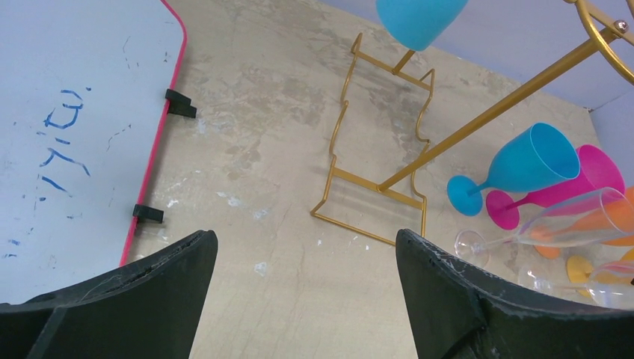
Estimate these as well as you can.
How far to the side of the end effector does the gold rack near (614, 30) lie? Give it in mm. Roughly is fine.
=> right by 191
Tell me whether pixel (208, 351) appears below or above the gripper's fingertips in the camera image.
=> below
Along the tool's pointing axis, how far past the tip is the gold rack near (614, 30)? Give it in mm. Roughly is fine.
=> 123
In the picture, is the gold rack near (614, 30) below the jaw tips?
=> no
